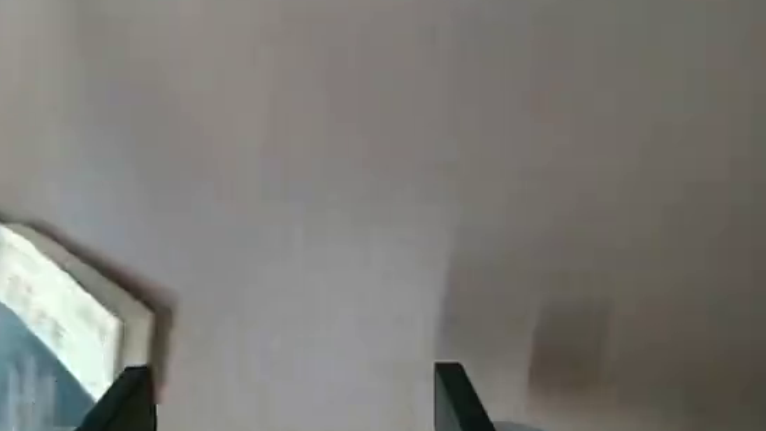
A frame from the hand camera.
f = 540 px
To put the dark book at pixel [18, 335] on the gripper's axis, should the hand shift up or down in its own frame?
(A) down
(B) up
(A) down

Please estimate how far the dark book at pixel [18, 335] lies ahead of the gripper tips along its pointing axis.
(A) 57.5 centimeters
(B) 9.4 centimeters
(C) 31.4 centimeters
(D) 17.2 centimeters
(D) 17.2 centimeters

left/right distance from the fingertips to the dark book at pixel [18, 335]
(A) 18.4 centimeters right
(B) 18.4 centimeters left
(B) 18.4 centimeters left

